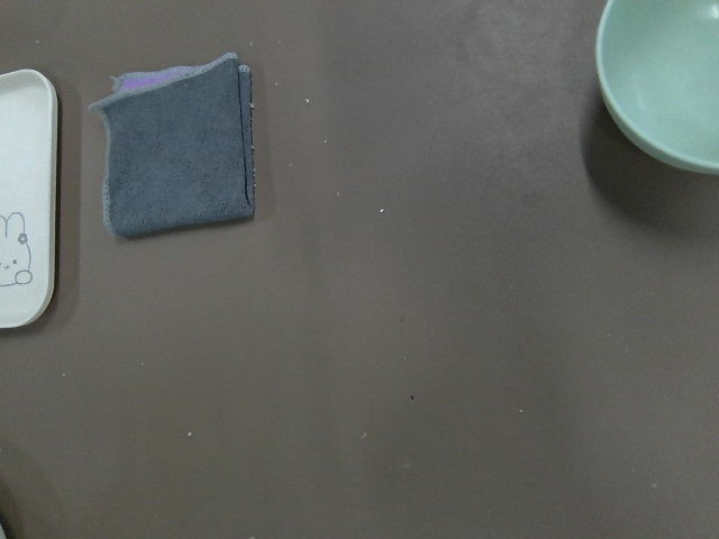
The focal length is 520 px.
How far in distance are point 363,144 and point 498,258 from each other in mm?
123

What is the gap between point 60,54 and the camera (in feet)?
1.490

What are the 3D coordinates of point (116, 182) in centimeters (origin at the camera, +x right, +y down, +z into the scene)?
(-19.3, -6.7, 41.0)

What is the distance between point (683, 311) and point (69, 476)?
1.472ft

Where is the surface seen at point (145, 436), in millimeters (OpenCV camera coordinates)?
(-162, 126, 389)

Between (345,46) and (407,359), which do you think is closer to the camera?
(407,359)

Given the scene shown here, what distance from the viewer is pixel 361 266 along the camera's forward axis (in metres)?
0.355

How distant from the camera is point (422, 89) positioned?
0.356 meters

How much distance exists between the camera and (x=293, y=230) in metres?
0.373

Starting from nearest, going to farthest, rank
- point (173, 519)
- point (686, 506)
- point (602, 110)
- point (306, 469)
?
point (686, 506) → point (602, 110) → point (306, 469) → point (173, 519)

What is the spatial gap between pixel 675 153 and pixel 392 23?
0.689 feet

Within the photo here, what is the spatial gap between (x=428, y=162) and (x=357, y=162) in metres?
0.050

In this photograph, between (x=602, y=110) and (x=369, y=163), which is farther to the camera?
(x=369, y=163)

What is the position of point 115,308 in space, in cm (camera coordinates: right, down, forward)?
(-19.4, 3.2, 40.9)

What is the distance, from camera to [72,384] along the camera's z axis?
1.355ft

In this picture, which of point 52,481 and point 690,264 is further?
point 52,481

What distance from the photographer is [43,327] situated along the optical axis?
1.401ft

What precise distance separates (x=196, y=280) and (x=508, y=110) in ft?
0.828

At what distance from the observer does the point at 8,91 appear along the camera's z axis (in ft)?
1.524

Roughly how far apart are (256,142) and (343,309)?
0.144 metres

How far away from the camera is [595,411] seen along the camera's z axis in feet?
0.999

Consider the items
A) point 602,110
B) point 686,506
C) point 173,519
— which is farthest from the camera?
point 173,519

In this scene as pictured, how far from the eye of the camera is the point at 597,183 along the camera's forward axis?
1.043 feet
